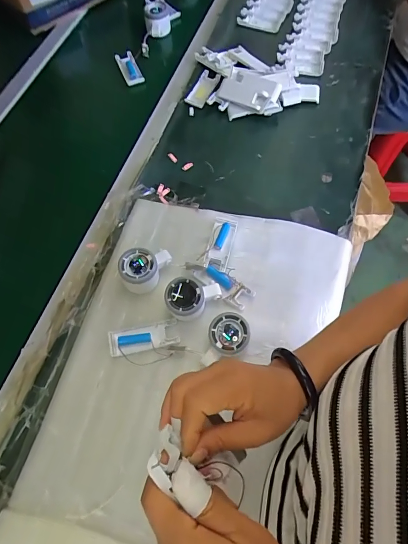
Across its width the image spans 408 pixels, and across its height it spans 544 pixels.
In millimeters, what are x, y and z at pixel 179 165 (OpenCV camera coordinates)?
(-49, -212, 704)

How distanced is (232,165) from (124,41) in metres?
0.629

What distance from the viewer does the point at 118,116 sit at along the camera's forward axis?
1021 millimetres

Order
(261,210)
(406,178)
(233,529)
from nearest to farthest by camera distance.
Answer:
1. (233,529)
2. (261,210)
3. (406,178)

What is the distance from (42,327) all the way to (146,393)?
0.636ft

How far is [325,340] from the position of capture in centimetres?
35.8

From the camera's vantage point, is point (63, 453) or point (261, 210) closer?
point (63, 453)

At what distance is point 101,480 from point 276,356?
1.024ft

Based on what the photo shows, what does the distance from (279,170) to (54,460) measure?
60.0cm

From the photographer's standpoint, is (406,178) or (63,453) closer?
(63,453)

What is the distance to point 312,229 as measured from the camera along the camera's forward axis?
0.610 m

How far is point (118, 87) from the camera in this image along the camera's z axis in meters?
1.020

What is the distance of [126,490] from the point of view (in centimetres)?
46.9

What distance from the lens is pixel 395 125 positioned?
1.065 metres

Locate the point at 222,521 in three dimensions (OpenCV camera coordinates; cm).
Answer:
(1.2, 15.9, 22.5)

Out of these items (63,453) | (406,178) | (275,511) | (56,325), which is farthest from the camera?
(406,178)

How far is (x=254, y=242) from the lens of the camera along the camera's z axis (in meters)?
0.611

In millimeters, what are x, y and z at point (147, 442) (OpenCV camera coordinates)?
(-79, 240, 496)

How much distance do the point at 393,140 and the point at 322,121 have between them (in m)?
0.529

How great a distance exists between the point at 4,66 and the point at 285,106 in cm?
85.2

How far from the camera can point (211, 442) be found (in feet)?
0.885

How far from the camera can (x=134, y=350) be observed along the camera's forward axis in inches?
20.88

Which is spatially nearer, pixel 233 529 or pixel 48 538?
pixel 233 529
